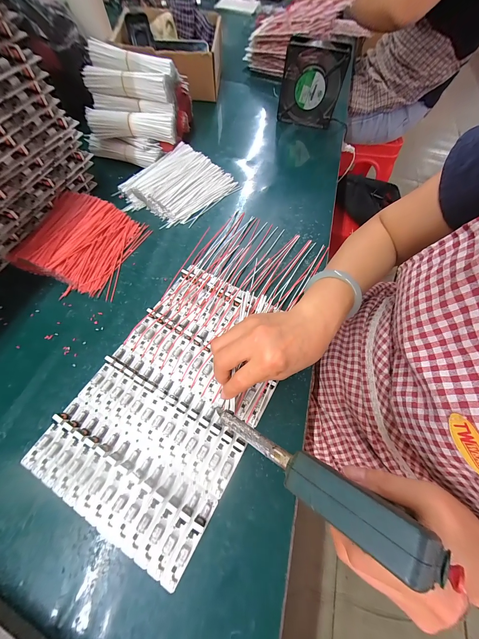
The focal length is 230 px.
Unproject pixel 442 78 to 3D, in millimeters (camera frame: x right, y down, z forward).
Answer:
(671, -799, 749)

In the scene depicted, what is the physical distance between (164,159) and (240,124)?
227 millimetres

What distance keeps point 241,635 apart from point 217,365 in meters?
0.222

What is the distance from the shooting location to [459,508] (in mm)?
165

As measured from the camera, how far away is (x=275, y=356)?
0.195 metres

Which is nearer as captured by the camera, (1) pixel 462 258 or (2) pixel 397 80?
(1) pixel 462 258

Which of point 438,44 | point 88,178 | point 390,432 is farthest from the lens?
point 438,44

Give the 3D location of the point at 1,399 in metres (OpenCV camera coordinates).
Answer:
(-0.271, 0.091, 0.258)

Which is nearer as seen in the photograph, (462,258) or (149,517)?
(462,258)

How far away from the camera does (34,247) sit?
318 millimetres

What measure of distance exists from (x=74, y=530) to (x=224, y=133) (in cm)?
69.3

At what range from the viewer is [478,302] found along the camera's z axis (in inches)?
6.56

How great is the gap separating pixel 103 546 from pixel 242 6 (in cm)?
164.0

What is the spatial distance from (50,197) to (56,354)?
26.9 cm

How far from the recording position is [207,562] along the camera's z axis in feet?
0.674

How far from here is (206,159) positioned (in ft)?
1.432

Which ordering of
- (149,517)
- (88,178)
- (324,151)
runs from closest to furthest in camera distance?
1. (149,517)
2. (88,178)
3. (324,151)

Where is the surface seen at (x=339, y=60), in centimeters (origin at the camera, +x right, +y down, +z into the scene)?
(18.2, -47.1, 41.2)

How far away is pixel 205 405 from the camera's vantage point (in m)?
0.261

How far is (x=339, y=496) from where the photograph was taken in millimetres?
141

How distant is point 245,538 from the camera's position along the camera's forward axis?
0.214 meters

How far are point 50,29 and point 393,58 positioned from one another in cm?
98.9

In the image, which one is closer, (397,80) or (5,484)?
(5,484)
